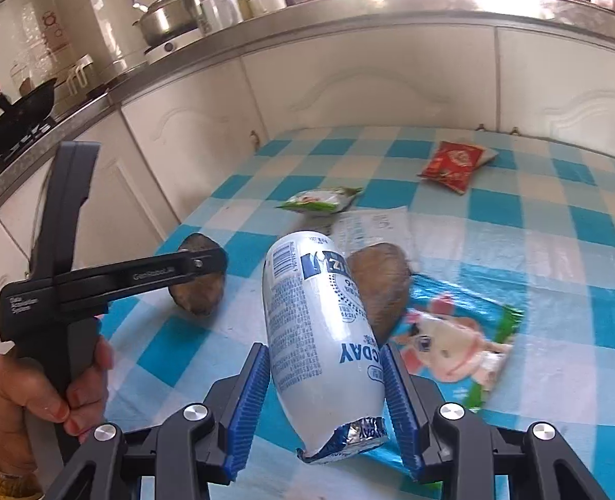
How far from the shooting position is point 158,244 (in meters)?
0.854

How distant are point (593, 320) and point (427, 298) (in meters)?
0.132

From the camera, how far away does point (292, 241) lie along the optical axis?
0.136 m

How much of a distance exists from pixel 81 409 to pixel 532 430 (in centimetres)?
22.0

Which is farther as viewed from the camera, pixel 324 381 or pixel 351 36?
pixel 351 36

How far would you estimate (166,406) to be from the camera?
7.55 inches

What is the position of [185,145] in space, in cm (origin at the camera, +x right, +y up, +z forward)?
(-28.4, 24.5, 67.0)

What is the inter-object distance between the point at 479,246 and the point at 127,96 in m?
0.769

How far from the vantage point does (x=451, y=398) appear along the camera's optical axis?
141mm

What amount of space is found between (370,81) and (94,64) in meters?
1.026

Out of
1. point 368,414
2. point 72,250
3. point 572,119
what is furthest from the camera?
point 572,119

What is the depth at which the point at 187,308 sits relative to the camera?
0.782 ft

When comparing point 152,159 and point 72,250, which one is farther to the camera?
point 152,159

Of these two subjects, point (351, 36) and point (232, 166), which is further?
point (232, 166)

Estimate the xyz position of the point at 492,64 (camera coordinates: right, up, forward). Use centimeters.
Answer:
(24.2, 25.7, 31.9)

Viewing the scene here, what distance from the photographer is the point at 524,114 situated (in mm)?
344

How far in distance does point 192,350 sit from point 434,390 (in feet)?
0.644

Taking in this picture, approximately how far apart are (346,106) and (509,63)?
0.262 meters

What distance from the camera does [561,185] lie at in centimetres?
26.5

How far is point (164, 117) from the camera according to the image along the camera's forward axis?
0.630 metres

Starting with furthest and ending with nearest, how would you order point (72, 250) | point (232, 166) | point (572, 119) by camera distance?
point (232, 166) → point (572, 119) → point (72, 250)

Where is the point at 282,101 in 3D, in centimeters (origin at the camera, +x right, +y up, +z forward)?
(-4.5, 25.6, 50.2)

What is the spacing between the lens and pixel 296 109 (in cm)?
50.4
